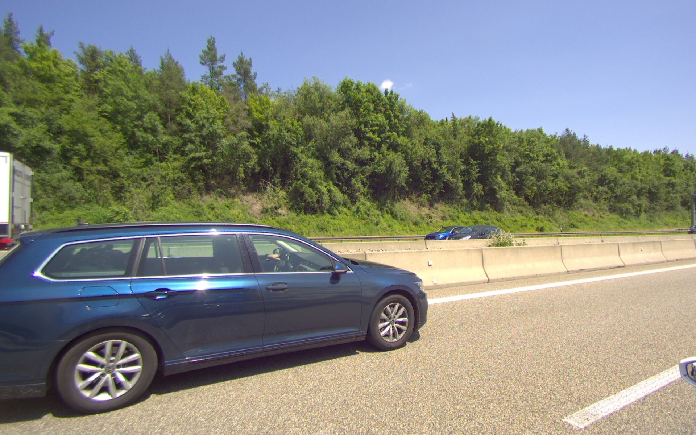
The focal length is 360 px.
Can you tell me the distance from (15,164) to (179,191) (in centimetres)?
1909

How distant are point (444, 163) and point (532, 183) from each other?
19.9m

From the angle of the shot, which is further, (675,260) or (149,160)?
(149,160)

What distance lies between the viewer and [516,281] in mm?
8658

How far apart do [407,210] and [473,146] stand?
17.2 metres

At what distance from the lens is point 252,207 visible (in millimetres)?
34237

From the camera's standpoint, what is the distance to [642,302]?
22.1 ft

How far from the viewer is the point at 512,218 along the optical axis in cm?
5241

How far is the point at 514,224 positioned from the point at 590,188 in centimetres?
3202

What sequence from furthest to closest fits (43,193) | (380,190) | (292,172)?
(380,190)
(292,172)
(43,193)

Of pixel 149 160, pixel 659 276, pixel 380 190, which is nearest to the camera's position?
pixel 659 276

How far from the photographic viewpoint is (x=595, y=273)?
10083mm

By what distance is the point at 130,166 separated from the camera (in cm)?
2947

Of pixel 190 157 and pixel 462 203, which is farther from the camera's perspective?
pixel 462 203

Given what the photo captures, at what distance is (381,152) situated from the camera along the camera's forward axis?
139 ft

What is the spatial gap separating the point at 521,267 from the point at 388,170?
32.4 metres

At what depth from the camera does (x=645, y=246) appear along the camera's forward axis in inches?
545

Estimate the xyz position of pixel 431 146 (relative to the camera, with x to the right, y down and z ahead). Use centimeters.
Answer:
(1078, -939, 4776)

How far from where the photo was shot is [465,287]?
7.91m

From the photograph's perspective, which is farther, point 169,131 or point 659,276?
point 169,131

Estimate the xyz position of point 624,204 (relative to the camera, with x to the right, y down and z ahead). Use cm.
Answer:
(5341, -286, 6966)

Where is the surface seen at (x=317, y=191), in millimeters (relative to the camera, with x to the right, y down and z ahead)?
(-3507, -2850, 37005)

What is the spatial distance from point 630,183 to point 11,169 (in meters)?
91.8
